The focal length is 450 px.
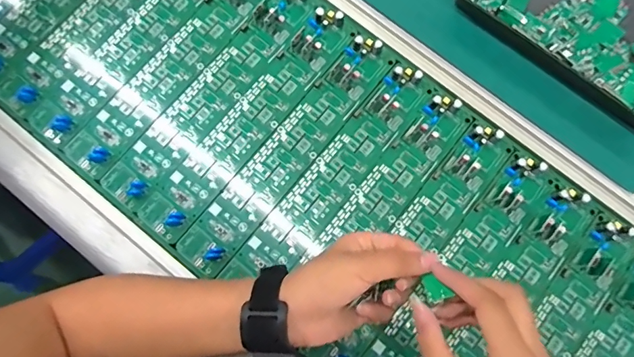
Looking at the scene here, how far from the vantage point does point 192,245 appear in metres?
0.412

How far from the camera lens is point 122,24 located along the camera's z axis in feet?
1.505

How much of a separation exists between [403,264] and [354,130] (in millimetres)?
162

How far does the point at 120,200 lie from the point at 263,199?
134 mm

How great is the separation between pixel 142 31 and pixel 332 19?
19.3 cm

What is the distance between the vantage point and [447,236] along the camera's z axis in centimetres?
41.9

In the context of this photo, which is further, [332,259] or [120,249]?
[120,249]

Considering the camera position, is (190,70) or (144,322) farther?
(190,70)

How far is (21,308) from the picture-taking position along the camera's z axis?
334 millimetres

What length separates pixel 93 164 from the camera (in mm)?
428

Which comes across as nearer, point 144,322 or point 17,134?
point 144,322

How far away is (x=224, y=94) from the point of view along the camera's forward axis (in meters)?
0.444

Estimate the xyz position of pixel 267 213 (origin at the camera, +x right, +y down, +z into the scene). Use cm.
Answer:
(-4.7, 3.3, 42.1)

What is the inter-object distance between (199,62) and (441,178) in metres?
0.264

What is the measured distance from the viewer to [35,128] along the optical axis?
17.22 inches

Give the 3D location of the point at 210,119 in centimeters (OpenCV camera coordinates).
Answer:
(-10.4, -5.8, 43.8)

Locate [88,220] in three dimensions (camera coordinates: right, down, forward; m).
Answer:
(-0.205, 0.037, 0.404)

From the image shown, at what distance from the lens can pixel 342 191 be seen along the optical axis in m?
0.426

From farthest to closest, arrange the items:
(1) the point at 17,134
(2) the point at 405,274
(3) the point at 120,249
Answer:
(1) the point at 17,134 > (3) the point at 120,249 > (2) the point at 405,274

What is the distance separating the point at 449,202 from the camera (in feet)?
1.396

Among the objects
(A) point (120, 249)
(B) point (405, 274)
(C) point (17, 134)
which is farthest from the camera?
(C) point (17, 134)

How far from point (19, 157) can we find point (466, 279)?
40.8 centimetres

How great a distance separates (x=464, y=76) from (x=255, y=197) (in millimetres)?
244
